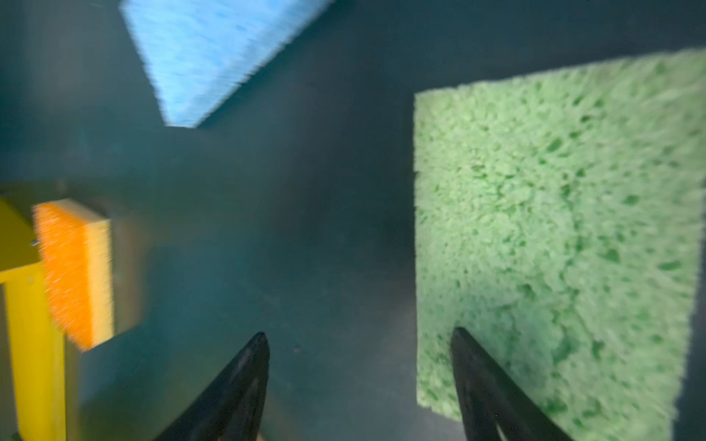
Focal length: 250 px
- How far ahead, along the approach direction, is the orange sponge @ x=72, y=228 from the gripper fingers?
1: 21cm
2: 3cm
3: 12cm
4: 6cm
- 3
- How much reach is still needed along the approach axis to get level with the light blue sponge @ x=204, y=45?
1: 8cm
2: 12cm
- 1
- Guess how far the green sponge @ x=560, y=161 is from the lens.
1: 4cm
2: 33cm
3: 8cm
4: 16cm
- 3
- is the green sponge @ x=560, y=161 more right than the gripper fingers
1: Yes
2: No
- 1
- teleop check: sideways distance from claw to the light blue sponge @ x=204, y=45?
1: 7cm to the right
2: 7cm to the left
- 2
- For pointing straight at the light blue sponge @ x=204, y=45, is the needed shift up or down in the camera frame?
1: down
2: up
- 2
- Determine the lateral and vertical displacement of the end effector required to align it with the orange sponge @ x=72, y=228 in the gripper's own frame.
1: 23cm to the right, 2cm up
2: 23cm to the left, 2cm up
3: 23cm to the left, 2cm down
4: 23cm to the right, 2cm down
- 3
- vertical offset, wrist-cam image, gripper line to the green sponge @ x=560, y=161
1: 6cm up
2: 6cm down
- 1
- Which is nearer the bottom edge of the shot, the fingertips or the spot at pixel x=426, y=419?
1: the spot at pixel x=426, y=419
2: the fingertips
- 1
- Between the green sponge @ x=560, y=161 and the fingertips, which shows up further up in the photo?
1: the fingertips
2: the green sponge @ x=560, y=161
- 2
